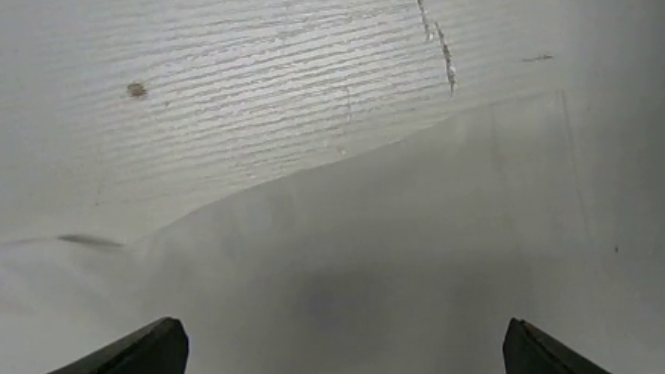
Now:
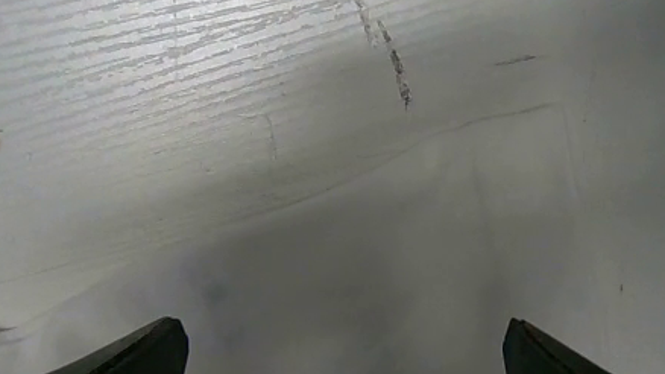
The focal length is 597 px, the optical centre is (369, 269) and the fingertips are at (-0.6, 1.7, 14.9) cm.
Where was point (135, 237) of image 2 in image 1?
[236, 175]
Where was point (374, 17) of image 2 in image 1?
[432, 19]
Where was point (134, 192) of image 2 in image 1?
[240, 138]
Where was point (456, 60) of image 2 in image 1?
[492, 55]
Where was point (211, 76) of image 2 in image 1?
[308, 54]
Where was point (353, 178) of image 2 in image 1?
[407, 141]
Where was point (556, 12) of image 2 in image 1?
[569, 24]
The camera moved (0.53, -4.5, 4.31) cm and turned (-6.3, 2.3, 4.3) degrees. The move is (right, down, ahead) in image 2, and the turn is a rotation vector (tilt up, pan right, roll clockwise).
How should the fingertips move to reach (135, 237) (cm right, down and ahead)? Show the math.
In image 1: (236, 175)
Lens distortion: small
With the camera's turn undone = (236, 175) rotated by (6.3, -2.3, -4.3) degrees = (198, 117)
Parallax in y = 117 - 237 = -120 px
Pixels from centre = 117 - 269 = -152 px
Depth = (focal length · move down - pixels from centre · move ahead) / parallax = (597 · (-4.5) - (-152) · 4.31) / (-120) = (-2686.5 - (-655.12)) / (-120) = -2031.38 / (-120) = 16.9 cm
Right of the camera = (x - centre x) · depth / focal length = (135 - 369) · 16.9 / 597 = -6.6 cm
Down from the camera = (y - centre y) · depth / focal length = (237 - 269) · 16.9 / 597 = -0.9 cm
Offset = (right, down, depth) - fingertips = (-6.6, -0.9, 16.9) - (-0.6, 1.7, 14.9) = (-6.0, -2.6, 2.0) cm
Is that point where the fingertips would close? no
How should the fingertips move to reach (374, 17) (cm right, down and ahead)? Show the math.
In image 1: (432, 19)
Lens distortion: small
With the camera's turn undone = (432, 19) rotated by (6.3, -2.3, -4.3) degrees = (388, -65)
Parallax in y = -65 - 17 = -82 px
Pixels from centre = -65 - 269 = -334 px
Depth = (focal length · move down - pixels from centre · move ahead) / parallax = (597 · (-4.5) - (-334) · 4.31) / (-82) = (-2686.5 - (-1439.54)) / (-82) = -1246.96 / (-82) = 15.2 cm
Right of the camera = (x - centre x) · depth / focal length = (374 - 369) · 15.2 / 597 = 0.1 cm
Down from the camera = (y - centre y) · depth / focal length = (17 - 269) · 15.2 / 597 = -6.4 cm
Offset = (right, down, depth) - fingertips = (0.1, -6.4, 15.2) - (-0.6, 1.7, 14.9) = (0.7, -8.1, 0.3) cm
Is that point where the fingertips would close? no
